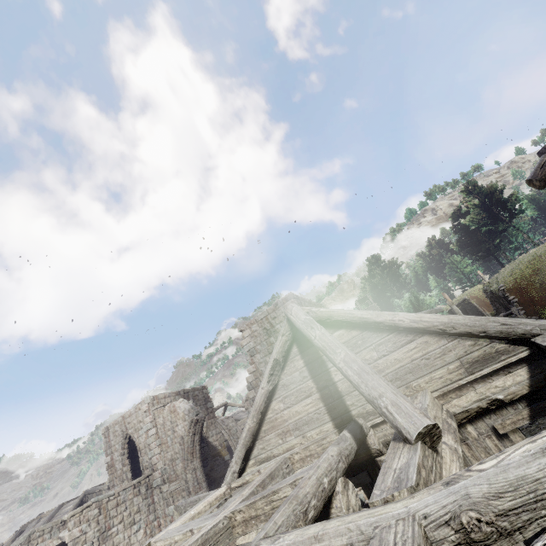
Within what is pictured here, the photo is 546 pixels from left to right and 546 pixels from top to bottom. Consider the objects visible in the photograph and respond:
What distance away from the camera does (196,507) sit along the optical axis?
6.85m

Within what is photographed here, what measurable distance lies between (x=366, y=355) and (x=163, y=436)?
17.9 m

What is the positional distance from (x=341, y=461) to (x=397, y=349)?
2.79 metres

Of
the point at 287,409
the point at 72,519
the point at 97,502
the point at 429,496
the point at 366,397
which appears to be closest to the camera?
the point at 429,496

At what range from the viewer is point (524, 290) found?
18625 millimetres

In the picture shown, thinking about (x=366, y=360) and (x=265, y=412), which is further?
(x=265, y=412)

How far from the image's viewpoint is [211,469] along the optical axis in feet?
66.1

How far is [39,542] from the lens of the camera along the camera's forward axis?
583 inches

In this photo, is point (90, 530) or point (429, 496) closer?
point (429, 496)

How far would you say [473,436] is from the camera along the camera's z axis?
5539 mm

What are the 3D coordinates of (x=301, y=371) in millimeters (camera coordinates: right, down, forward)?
(782, 2696, 7469)

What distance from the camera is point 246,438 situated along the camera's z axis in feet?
25.4

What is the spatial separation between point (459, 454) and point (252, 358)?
13621mm

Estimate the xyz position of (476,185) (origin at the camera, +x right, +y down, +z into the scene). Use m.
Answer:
(28.55, -12.27, 38.31)

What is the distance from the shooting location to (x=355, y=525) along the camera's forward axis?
2.30m

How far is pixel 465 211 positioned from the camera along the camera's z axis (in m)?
38.6

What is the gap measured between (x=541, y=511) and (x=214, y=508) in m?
7.01

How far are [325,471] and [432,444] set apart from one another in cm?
173

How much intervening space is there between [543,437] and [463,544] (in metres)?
0.93

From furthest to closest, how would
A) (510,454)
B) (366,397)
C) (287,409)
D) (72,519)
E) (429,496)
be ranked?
(72,519), (287,409), (366,397), (429,496), (510,454)

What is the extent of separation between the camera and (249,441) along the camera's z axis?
772 centimetres

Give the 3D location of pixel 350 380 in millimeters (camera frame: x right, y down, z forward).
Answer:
(1284, 1780, 4539)

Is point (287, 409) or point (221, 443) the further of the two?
point (221, 443)
